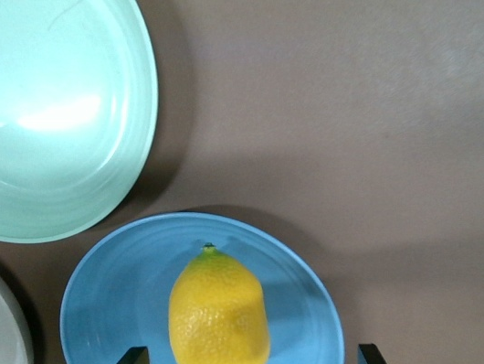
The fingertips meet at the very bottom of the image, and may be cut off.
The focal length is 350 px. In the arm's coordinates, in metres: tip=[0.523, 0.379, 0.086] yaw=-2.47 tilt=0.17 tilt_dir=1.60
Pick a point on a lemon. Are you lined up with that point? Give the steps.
Lemon: at (218, 317)
Spot straight below the gripper: (265, 306)
Error right in the image ≈ -0.023 m
Error up in the image ≈ 0.004 m
Image right, in the arm's axes = (cos(yaw), sin(yaw)) = (cos(-2.47), sin(-2.47)) = (-0.783, -0.622)
Image up, in the arm's axes = (-sin(yaw), cos(yaw)) = (0.622, -0.783)
Move = error right × image right + error up × image up = -0.023 × (-0.783, -0.622) + 0.004 × (0.622, -0.783) = (0.020, 0.011) m
New position = tip + move = (0.523, 0.379) + (0.020, 0.011) = (0.543, 0.390) m
Length of the move = √(0.020² + 0.011²) = 0.023 m
Lined up (within 0.02 m)? 0.023 ≥ 0.02, so no
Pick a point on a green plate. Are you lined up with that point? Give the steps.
Green plate: at (56, 110)
Spot straight below the gripper: (265, 306)
Error right in the image ≈ -0.139 m
Error up in the image ≈ 0.113 m
Image right, in the arm's axes = (cos(yaw), sin(yaw)) = (cos(-2.47), sin(-2.47)) = (-0.783, -0.622)
Image up, in the arm's axes = (-sin(yaw), cos(yaw)) = (0.622, -0.783)
Move = error right × image right + error up × image up = -0.139 × (-0.783, -0.622) + 0.113 × (0.622, -0.783) = (0.179, -0.002) m
New position = tip + move = (0.523, 0.379) + (0.179, -0.002) = (0.702, 0.377) m
Length of the move = √(0.179² + (-0.002)²) = 0.179 m
Lined up (within 0.02 m)? 0.179 ≥ 0.02, so no
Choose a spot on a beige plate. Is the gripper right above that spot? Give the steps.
Beige plate: at (3, 357)
Spot straight below the gripper: (265, 306)
Error right in the image ≈ -0.216 m
Error up in the image ≈ -0.072 m
Image right, in the arm's axes = (cos(yaw), sin(yaw)) = (cos(-2.47), sin(-2.47)) = (-0.783, -0.622)
Image up, in the arm's axes = (-sin(yaw), cos(yaw)) = (0.622, -0.783)
Move = error right × image right + error up × image up = -0.216 × (-0.783, -0.622) + (-0.072) × (0.622, -0.783) = (0.124, 0.191) m
New position = tip + move = (0.523, 0.379) + (0.124, 0.191) = (0.647, 0.570) m
Length of the move = √(0.124² + 0.191²) = 0.228 m
Lined up (within 0.02 m)? 0.228 ≥ 0.02, so no
